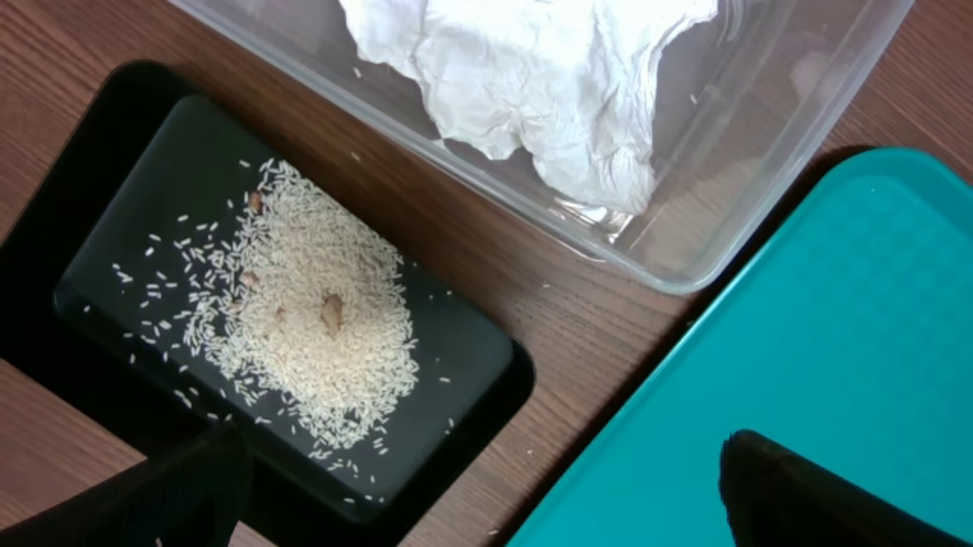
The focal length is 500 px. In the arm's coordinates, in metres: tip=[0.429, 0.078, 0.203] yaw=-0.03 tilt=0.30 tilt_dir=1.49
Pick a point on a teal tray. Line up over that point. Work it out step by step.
Teal tray: pixel (823, 357)
Going straight down, the gripper lands at: (482, 279)
Offset right in the picture ≈ 0.214 m
Offset up in the picture ≈ -0.047 m
Picture right, in the arm's axes = (cos(yaw), sin(yaw)) = (cos(-0.03), sin(-0.03)) = (1.000, -0.030)
Picture up, in the arm's axes = (-sin(yaw), cos(yaw)) = (0.030, 1.000)
Move = offset right * picture right + offset up * picture up = 0.214 * (1.000, -0.030) + (-0.047) * (0.030, 1.000) = (0.213, -0.053) m
New position = tip + move = (0.429, 0.078) + (0.213, -0.053) = (0.642, 0.025) m
Distance to move = sqrt(0.213^2 + (-0.053)^2) = 0.219 m
Lined up before the move (within 0.02 m)? 0.219 >= 0.02, so no
